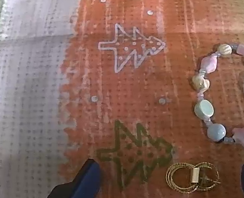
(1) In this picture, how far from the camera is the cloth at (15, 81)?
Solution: 0.142 meters
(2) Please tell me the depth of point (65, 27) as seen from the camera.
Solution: 0.156 meters
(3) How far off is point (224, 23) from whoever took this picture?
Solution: 0.150 meters
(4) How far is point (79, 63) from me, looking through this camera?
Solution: 0.145 meters
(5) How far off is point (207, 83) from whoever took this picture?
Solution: 0.133 meters
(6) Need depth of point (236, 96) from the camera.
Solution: 0.130 meters
